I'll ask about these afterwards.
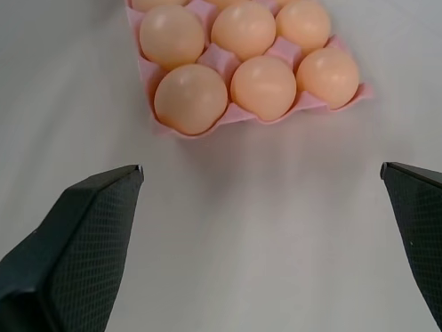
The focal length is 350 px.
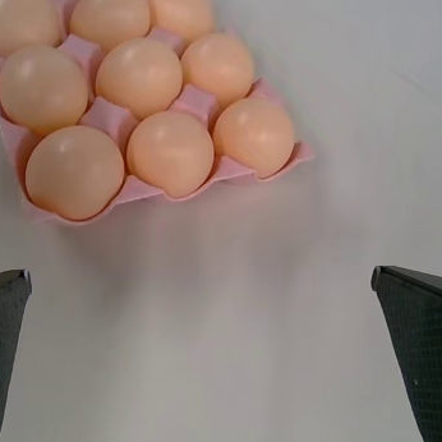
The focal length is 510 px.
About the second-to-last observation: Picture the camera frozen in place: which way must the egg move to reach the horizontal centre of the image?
left
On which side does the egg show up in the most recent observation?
left
